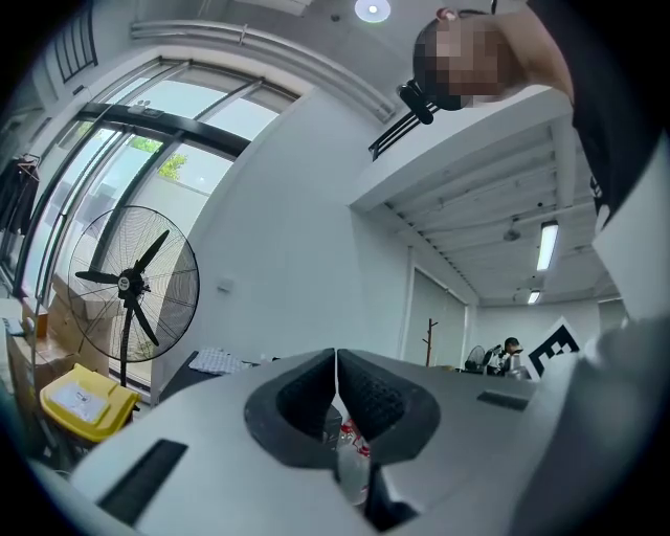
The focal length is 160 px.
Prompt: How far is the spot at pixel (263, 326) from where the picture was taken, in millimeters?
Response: About 1166 millimetres.

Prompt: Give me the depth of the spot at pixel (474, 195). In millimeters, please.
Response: 1344 millimetres.

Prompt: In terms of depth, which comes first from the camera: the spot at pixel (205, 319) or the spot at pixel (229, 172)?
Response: Closer: the spot at pixel (205, 319)

